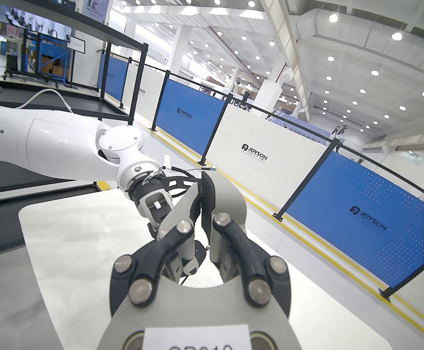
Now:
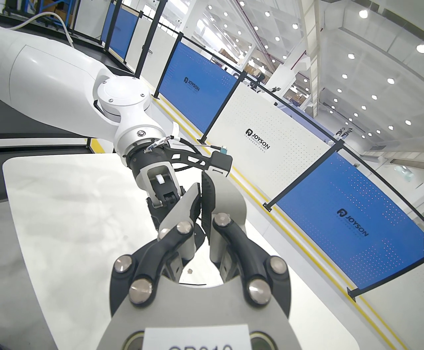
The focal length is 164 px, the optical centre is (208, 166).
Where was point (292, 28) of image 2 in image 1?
[270, 45]
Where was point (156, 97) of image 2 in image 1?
[154, 130]
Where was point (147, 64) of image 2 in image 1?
[141, 102]
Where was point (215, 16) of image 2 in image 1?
[198, 49]
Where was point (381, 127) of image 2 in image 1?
[377, 117]
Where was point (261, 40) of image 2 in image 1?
[243, 62]
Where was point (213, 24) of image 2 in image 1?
[196, 56]
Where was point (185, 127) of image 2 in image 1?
[183, 152]
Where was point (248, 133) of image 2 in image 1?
[244, 148]
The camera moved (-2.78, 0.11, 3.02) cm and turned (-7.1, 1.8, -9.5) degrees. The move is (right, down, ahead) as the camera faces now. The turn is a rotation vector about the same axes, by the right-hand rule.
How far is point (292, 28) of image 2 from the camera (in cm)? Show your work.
In image 1: (270, 45)
Lens distortion: too large to triangulate
Depth by eye ≈ 292.7 cm
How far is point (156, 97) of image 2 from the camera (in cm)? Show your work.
In image 1: (154, 130)
Lens distortion: small
With the camera's turn undone = (154, 130) rotated by (7.1, -1.8, 9.5) degrees = (155, 98)
Parallax in x = 155 - 156 = -1 px, too small to triangulate
Depth by eye ≈ 179.9 cm
